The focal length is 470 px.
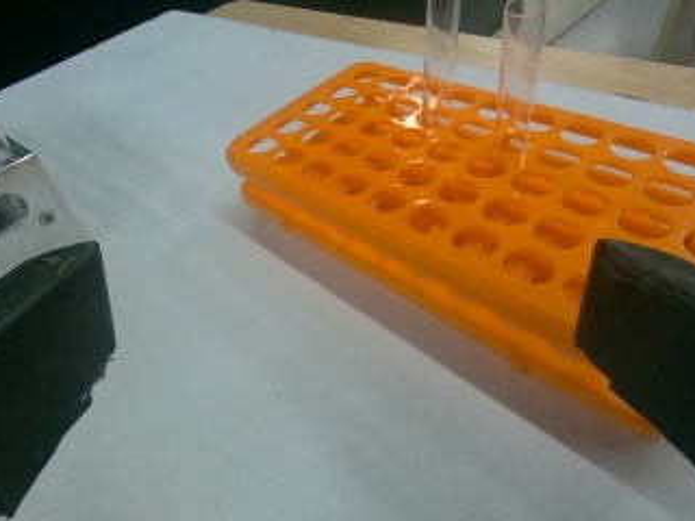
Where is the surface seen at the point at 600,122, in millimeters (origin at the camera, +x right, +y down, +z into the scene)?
(122, -67, 237)

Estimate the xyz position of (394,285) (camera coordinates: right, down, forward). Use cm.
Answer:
(2.1, 1.2, 22.4)

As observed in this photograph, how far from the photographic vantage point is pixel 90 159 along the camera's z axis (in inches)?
14.62

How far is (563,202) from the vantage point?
20.6 cm

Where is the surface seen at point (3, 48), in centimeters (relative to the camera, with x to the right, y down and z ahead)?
(-53.1, -32.7, 68.2)

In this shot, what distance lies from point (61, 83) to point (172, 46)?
0.415 ft

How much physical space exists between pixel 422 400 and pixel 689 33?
1.513m

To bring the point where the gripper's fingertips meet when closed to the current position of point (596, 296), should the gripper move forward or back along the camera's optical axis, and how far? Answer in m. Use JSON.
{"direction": "back", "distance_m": 0.028}

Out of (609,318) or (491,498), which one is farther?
(491,498)

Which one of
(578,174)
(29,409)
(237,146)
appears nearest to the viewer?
(29,409)

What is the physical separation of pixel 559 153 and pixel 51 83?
0.517m

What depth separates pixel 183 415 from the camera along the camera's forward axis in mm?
205

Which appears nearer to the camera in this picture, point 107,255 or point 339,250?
point 339,250

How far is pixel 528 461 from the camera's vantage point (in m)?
0.180

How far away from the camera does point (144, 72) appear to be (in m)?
0.477

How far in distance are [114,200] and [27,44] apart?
590 millimetres

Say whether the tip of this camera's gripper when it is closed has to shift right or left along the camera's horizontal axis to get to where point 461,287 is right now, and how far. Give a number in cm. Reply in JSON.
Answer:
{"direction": "right", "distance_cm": 4.5}

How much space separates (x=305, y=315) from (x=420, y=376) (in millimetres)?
65

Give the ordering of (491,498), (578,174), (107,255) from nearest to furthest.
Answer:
(491,498) → (578,174) → (107,255)

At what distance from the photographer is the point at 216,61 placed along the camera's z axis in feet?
1.558

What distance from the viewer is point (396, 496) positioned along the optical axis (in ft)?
0.574

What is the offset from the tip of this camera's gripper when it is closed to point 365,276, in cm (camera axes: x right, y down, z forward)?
(1.0, 0.2, 13.9)

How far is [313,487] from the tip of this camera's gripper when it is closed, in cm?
10.5

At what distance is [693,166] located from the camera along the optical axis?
0.219m

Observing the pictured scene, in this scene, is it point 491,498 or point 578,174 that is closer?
point 491,498

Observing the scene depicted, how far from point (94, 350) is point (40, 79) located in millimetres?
572

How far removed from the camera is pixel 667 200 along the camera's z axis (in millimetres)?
204
